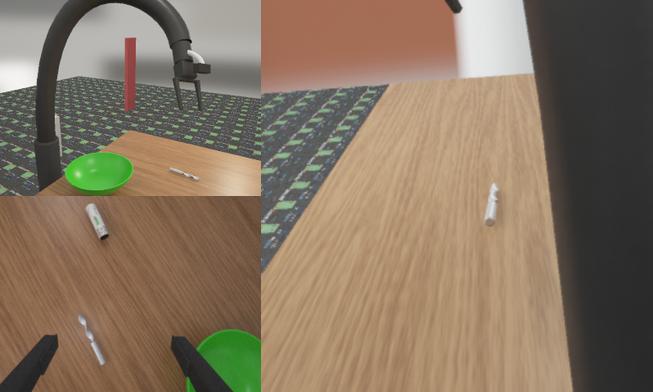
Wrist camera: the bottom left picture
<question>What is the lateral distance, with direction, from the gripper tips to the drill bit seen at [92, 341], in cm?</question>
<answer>left by 3.7 cm</answer>
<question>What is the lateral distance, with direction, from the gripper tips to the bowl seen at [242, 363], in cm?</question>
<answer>right by 24.5 cm</answer>
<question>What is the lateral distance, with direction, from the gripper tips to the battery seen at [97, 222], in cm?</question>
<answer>left by 3.4 cm</answer>
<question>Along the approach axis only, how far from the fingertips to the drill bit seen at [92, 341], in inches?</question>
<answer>6.4 in</answer>
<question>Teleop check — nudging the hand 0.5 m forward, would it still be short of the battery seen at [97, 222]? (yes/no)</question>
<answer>no</answer>
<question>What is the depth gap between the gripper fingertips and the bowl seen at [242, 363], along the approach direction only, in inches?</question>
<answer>7.3 in</answer>
